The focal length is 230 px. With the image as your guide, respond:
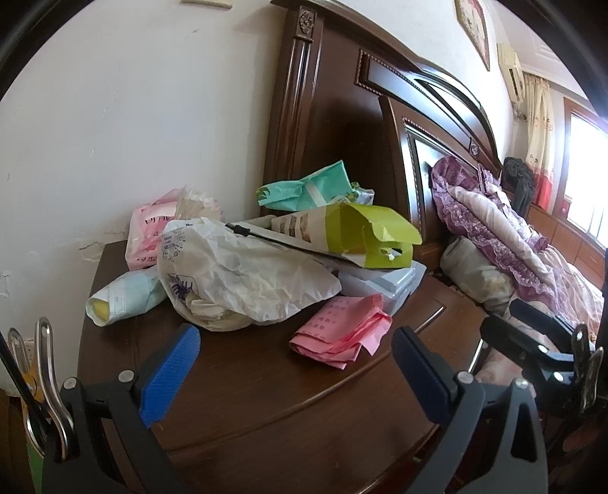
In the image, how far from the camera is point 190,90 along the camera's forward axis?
0.26 m

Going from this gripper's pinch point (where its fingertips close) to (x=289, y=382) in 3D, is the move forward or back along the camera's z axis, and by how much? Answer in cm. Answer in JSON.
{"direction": "forward", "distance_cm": 2.2}

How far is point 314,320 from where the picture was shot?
186 millimetres

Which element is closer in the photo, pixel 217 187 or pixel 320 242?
pixel 320 242

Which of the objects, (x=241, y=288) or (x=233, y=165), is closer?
(x=241, y=288)

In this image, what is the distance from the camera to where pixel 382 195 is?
39.4 cm

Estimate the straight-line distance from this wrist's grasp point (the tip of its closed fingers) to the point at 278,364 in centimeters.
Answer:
6.0

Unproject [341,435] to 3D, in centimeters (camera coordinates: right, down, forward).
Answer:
(3.1, 11.5, 11.7)

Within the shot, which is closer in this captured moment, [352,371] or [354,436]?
[354,436]

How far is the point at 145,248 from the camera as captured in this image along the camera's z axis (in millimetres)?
246

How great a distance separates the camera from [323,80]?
326 millimetres

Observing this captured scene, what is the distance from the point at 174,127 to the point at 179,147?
0.03m

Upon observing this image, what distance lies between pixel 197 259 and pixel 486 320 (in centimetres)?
20.7

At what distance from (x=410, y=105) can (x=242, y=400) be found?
674 millimetres

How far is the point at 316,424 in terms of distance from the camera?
12.4cm

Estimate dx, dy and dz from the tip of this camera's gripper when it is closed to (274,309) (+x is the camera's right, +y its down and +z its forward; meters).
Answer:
(-0.015, 0.003, 0.037)

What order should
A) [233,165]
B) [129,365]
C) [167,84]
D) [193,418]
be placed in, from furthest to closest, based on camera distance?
[233,165], [167,84], [129,365], [193,418]

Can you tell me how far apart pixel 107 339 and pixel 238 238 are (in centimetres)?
15.5

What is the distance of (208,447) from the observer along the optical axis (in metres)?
0.10

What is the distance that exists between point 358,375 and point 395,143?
1.210ft

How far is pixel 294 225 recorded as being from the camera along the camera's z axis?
187mm

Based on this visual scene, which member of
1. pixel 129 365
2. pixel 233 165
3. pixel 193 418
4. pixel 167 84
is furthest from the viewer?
pixel 233 165

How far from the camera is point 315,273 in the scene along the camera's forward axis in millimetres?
183

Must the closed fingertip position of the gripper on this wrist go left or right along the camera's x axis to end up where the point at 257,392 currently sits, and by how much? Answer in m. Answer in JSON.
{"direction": "left", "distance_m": 0.026}

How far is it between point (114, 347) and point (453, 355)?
32.1 centimetres

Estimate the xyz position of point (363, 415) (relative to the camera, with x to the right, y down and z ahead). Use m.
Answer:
(0.048, 0.110, 0.131)

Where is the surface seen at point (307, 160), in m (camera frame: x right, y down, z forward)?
(0.023, -0.179, 0.398)
